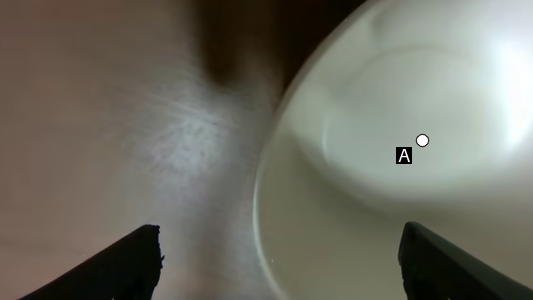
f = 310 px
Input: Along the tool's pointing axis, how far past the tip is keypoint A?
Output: 0.081 m
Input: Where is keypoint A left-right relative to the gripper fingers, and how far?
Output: right by 0.084 m
